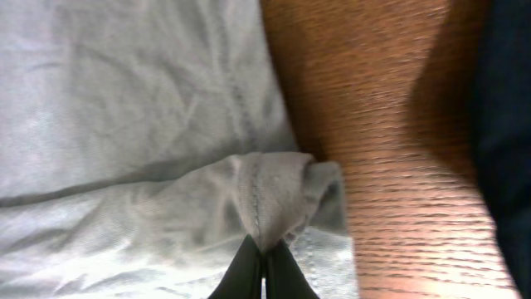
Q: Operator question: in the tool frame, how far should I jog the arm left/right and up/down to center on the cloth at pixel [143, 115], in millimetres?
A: left 51; up 37
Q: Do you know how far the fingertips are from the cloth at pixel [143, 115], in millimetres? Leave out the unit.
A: 73
